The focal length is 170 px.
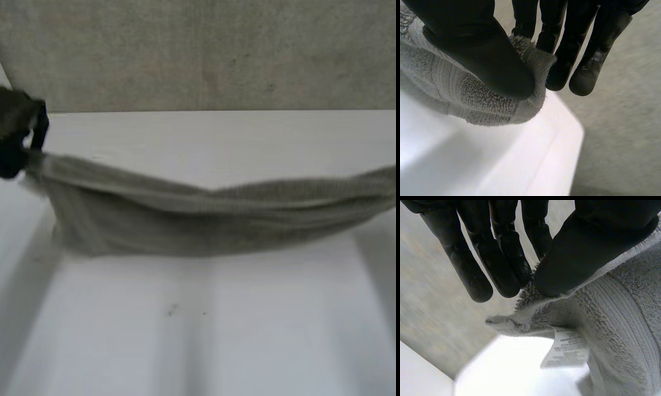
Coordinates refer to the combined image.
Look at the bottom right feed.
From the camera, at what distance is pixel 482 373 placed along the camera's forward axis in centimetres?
60.8

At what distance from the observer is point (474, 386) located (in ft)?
1.904

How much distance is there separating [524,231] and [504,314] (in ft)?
1.154

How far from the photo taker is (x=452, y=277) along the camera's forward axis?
641mm

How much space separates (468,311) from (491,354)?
0.191m

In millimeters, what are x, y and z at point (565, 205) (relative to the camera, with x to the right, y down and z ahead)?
(154, -407, 765)

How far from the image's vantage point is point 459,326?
68.0 cm

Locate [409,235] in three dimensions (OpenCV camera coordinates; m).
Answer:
(-0.401, -0.207, 0.571)

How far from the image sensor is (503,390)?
1.587 ft

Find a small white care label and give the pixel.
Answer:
[563, 348]

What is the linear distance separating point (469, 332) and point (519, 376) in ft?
1.015

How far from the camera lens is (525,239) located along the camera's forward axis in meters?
0.723

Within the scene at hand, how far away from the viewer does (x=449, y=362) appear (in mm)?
689

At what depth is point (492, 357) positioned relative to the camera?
652 millimetres

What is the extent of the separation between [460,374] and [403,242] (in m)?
0.530

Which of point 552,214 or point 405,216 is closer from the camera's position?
point 405,216
